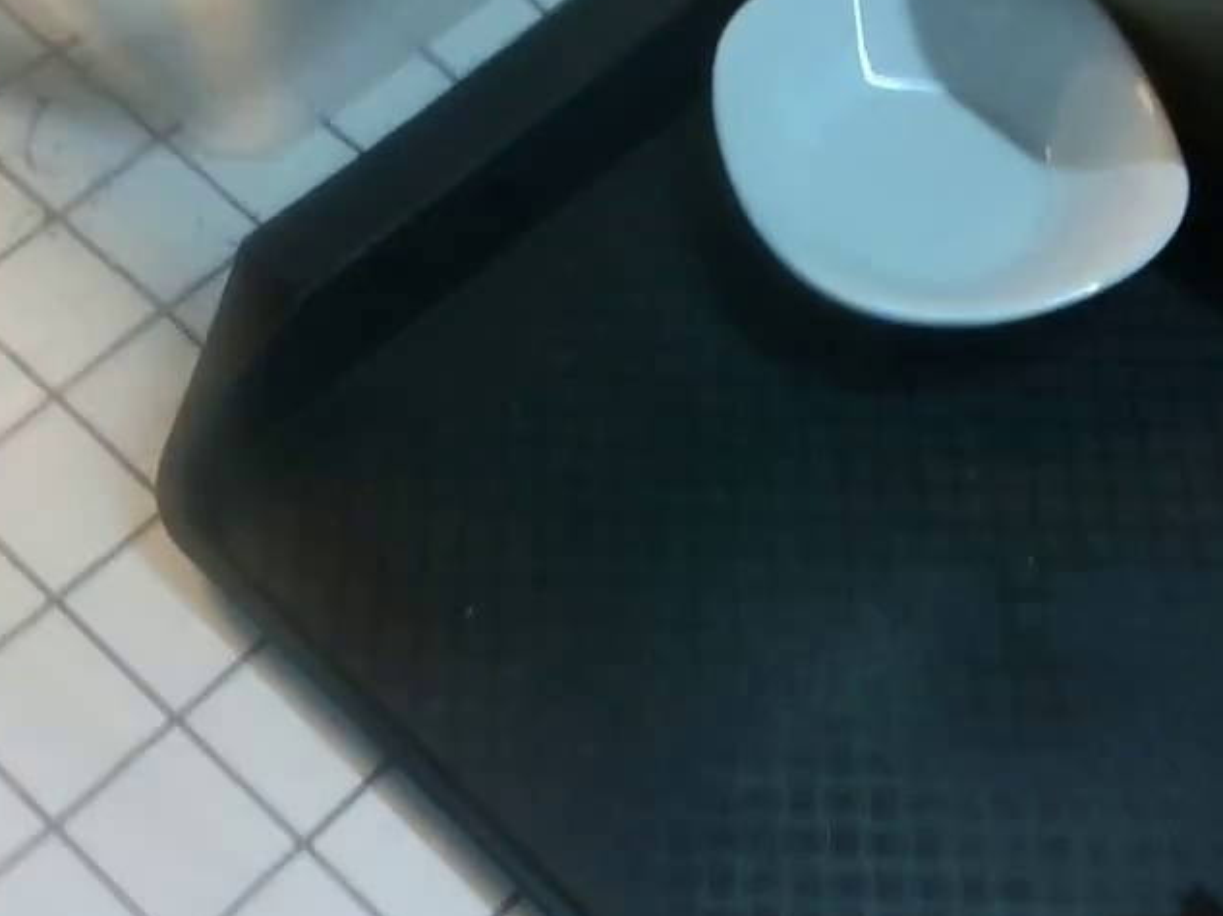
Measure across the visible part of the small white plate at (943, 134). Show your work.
True size ≈ 12.2 cm
Edges: (735, 191), (1149, 87)
Size in the image = √((1149 - 735)² + (191 - 87)²) = 427 px
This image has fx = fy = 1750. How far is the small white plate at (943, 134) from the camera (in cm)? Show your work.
Distance from the camera = focal length × true size / size in the image = 1750 × 12.2 / 427 = 50.0 cm
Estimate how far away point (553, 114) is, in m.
0.510
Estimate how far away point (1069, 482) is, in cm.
49.3
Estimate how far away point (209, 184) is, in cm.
53.4
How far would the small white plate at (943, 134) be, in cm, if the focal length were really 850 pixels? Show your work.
Distance from the camera = focal length × true size / size in the image = 850 × 12.2 / 427 = 24.3 cm
